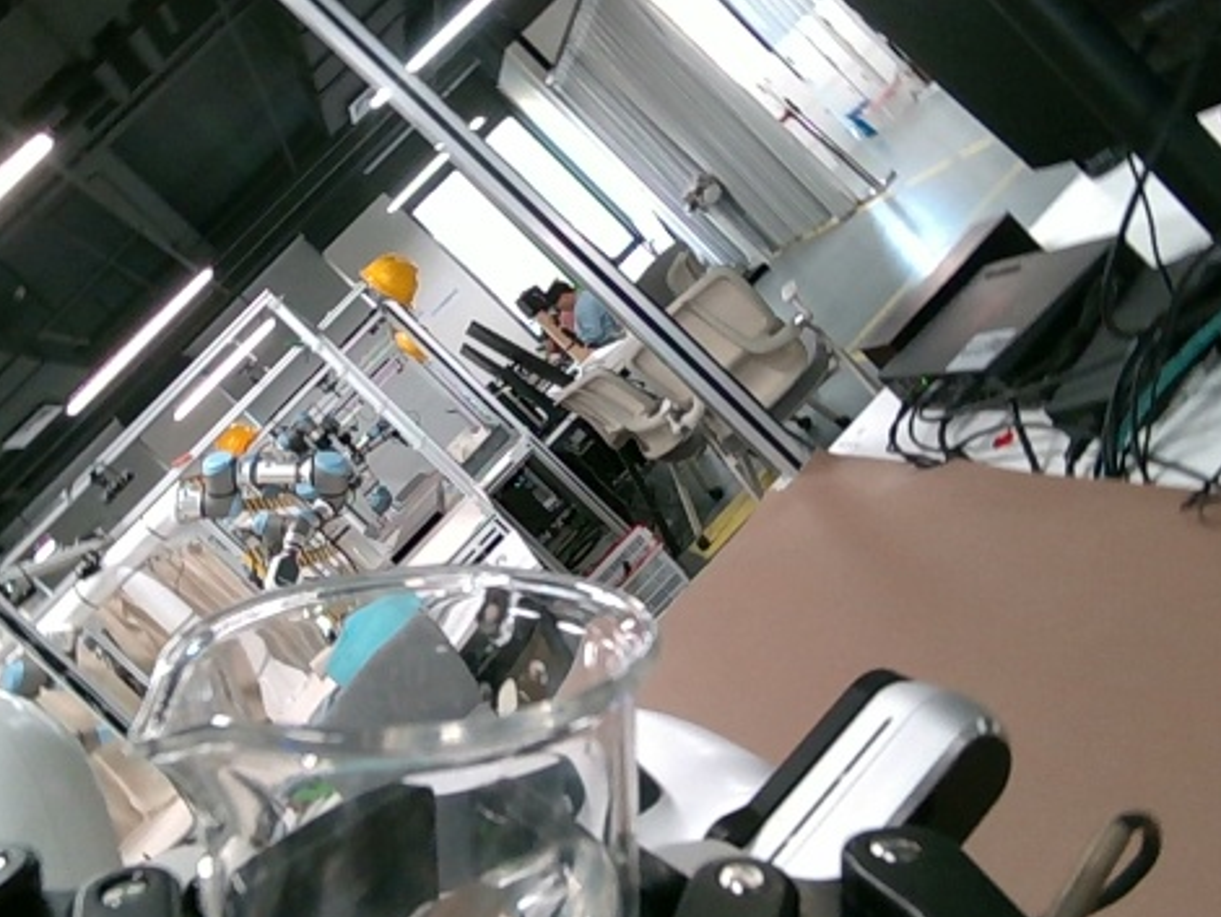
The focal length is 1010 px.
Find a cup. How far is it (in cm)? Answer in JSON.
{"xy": [398, 754], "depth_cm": 9.3}
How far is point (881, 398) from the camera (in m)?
1.27
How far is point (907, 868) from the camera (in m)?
0.10
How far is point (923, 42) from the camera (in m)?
0.86
